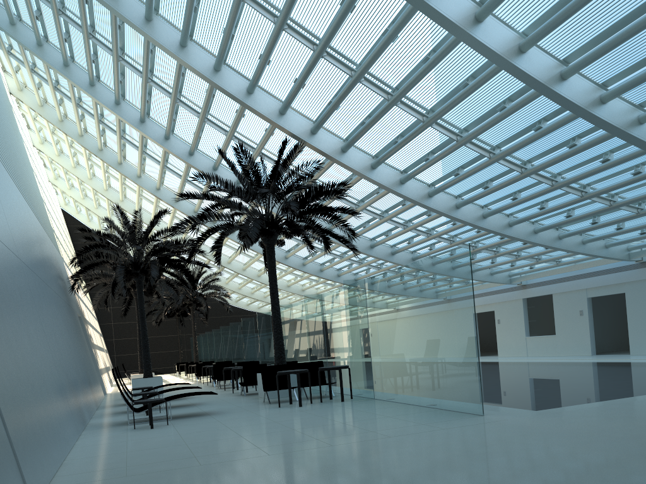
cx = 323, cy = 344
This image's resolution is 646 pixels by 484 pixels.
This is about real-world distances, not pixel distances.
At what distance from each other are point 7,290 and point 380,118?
9.19 m

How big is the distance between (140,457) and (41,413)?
52.7 inches

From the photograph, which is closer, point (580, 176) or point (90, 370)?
point (580, 176)

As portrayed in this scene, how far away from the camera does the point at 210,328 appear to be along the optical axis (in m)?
44.4

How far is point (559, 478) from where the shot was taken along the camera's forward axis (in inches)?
183

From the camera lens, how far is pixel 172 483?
5.62m

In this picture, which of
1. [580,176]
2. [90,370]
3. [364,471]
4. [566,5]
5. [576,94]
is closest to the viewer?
[364,471]

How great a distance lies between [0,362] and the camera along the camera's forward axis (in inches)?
222

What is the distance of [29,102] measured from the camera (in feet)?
77.1

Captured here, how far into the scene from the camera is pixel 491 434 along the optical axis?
6.83 m

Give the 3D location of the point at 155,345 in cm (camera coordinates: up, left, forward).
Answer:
(-11, 1306, 4290)

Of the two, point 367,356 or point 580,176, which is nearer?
point 367,356

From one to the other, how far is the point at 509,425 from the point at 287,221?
10197mm

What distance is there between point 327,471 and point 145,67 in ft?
47.4

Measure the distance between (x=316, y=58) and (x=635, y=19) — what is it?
19.9 feet

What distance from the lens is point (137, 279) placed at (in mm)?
19111

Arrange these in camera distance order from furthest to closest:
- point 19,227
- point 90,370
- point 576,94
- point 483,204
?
point 90,370
point 483,204
point 19,227
point 576,94

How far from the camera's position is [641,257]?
18.6 meters

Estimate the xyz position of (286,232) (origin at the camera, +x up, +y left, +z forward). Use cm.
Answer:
(297, 98, 1463)

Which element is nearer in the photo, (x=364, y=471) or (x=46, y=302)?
(x=364, y=471)

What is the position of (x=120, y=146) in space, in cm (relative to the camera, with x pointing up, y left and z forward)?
(814, 834, 2263)

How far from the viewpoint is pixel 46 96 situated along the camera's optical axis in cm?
2340

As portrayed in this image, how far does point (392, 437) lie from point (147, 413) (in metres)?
7.27
